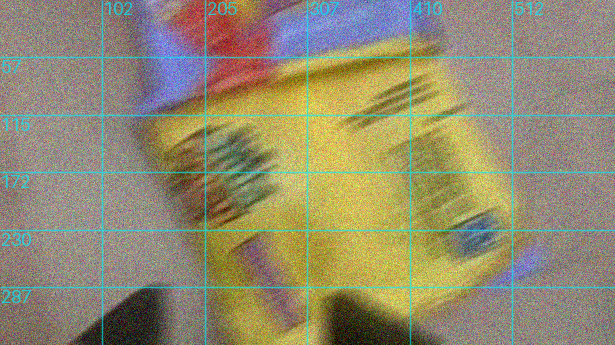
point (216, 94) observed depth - 0.155 meters.
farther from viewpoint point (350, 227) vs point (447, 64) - Point (447, 64).
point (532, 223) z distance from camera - 0.175 meters.
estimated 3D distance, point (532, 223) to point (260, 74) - 0.081 meters.
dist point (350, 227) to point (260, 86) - 0.041 meters.
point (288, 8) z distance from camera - 0.163 meters.
